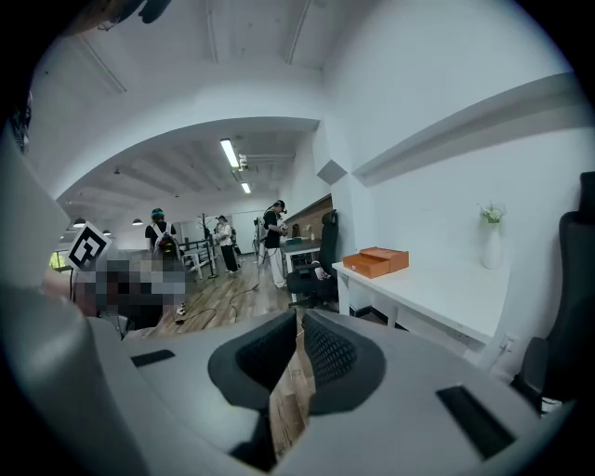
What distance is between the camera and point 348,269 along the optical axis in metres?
0.767

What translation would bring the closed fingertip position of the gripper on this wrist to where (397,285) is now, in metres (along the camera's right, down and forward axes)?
(0.397, 0.126, 0.367)

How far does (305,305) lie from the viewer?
182.8 cm

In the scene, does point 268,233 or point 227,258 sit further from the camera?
point 227,258

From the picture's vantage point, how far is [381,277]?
579mm

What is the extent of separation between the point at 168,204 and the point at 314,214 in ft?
20.651

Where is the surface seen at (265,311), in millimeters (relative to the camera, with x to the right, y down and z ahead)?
(-460, 1000, 1818)

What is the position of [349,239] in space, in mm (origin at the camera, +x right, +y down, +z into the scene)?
(536, -11, 1438)

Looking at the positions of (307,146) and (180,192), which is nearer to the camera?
(307,146)

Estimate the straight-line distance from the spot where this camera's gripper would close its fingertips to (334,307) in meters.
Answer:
1.899

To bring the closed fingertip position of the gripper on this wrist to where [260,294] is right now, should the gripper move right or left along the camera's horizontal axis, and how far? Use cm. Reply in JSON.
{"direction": "left", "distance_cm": 67.5}

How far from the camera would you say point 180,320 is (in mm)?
1570

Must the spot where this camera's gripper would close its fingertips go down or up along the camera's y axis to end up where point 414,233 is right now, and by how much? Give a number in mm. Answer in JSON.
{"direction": "up", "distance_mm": 103}

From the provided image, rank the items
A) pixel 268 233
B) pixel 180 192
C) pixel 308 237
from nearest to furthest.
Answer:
pixel 268 233 → pixel 308 237 → pixel 180 192

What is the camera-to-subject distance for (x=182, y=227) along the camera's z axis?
491.6 centimetres

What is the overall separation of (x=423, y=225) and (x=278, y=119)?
66.98 inches

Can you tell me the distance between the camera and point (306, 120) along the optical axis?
129.9 cm

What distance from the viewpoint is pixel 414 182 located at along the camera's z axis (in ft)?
2.626

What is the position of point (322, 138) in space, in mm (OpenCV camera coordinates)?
(263, -1136, 1348)

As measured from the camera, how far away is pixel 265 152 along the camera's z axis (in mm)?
3511

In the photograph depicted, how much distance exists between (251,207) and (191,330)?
4.900 m

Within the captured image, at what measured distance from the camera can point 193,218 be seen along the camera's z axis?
504.4cm

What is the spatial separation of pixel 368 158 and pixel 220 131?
5.373ft

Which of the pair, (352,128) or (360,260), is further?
(352,128)

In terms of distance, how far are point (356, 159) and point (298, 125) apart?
83.2 cm

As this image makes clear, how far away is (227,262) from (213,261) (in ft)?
3.338

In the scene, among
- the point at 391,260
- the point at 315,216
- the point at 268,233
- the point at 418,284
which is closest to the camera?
the point at 418,284
